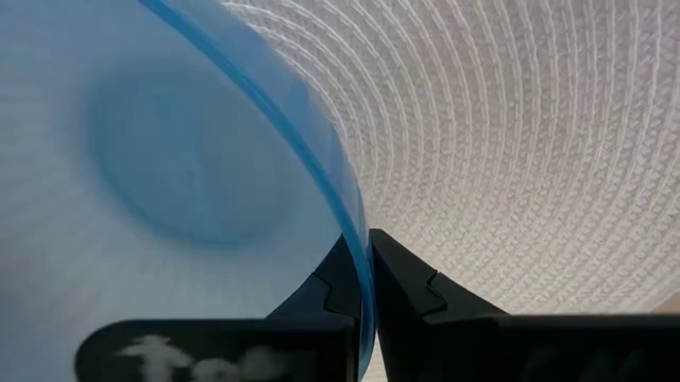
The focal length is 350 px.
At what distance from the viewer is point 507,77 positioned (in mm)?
114

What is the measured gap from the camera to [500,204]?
13.6 cm

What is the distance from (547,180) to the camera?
0.128 metres

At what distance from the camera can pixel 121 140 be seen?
0.145 metres

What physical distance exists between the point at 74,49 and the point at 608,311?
9.30 inches

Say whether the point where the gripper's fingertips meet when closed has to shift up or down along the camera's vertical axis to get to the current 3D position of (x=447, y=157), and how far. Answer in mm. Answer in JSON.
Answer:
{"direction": "up", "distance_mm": 31}

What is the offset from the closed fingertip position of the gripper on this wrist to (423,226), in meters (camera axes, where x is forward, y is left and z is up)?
(0.040, -0.026, 0.003)

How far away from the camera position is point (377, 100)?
0.415 feet

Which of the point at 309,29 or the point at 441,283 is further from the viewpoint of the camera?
the point at 309,29

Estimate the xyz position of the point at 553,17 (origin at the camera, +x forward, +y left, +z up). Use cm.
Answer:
(10.3, -6.5, 5.2)

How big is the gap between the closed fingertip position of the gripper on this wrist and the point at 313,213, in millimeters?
44

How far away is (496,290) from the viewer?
0.514 ft

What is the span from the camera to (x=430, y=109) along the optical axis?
0.407 ft

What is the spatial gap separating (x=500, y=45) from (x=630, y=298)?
0.121 metres

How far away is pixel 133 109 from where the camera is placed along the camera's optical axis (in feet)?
0.448

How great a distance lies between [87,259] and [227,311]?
0.227 feet

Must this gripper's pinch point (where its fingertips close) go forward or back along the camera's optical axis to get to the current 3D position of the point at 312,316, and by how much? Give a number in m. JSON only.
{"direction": "back", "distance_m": 0.051}

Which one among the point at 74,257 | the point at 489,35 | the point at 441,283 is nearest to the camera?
the point at 441,283

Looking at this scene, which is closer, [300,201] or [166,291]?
[300,201]

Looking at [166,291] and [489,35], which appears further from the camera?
[166,291]

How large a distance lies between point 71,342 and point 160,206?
0.072m

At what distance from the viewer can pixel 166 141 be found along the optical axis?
0.143 m

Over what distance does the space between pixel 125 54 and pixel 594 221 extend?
0.185m

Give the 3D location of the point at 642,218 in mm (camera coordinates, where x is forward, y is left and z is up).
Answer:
(126, -112, -11)

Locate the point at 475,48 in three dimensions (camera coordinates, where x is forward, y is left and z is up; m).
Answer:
(0.111, -0.044, 0.046)

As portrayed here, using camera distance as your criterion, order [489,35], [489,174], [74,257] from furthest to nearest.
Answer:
[74,257], [489,174], [489,35]

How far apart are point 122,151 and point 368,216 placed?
0.359 feet
